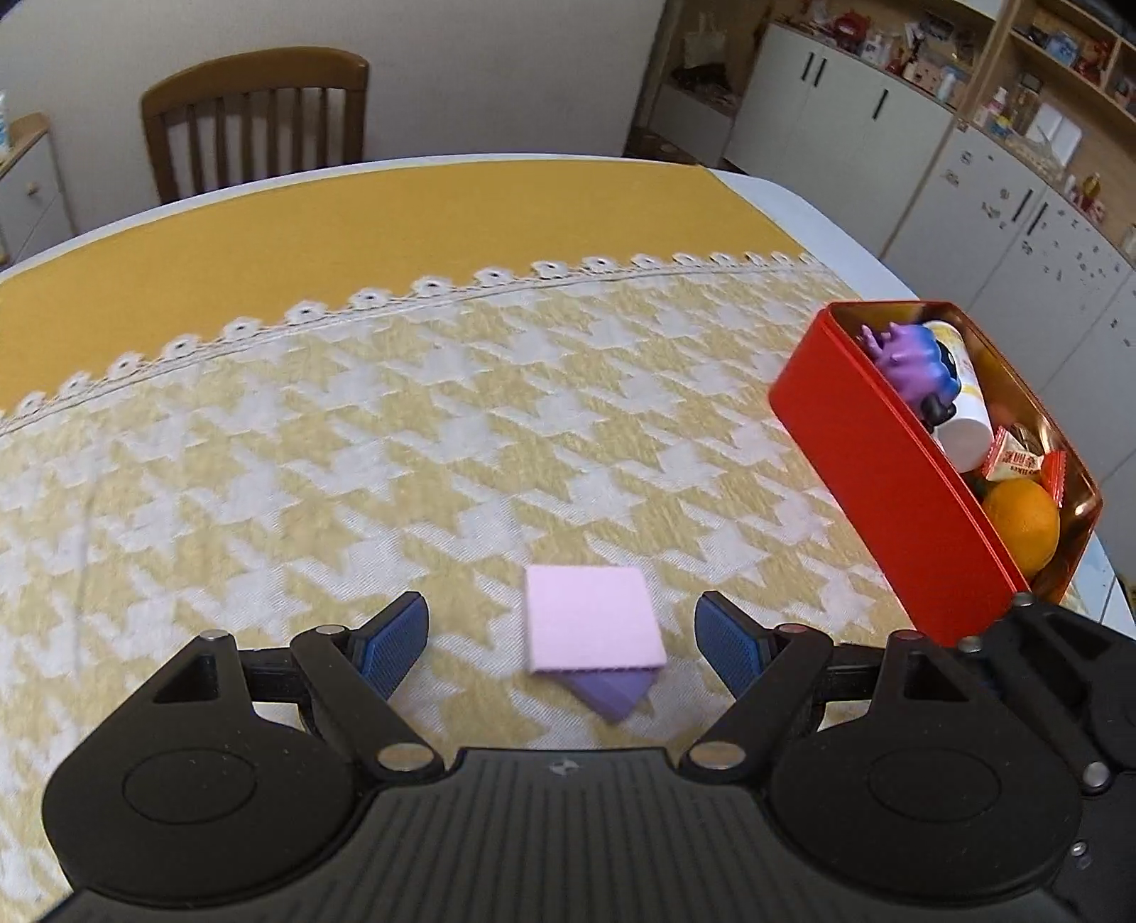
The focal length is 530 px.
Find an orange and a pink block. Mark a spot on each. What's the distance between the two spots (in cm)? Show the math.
Orange: pixel (1012, 517), depth: about 19.1 cm
Pink block: pixel (589, 616), depth: about 16.2 cm
Gap in the image plane: about 21.3 cm
Depth gap = 19.1 - 16.2 = 2.9 cm
Distance = sqrt(gap in the image plane^2 + depth gap^2) = sqrt(21.3^2 + 2.9^2) = 21.5 cm
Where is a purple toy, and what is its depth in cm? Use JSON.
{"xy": [909, 357], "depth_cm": 20.5}
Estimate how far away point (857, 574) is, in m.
0.211
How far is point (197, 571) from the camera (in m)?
0.157
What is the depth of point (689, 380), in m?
0.261
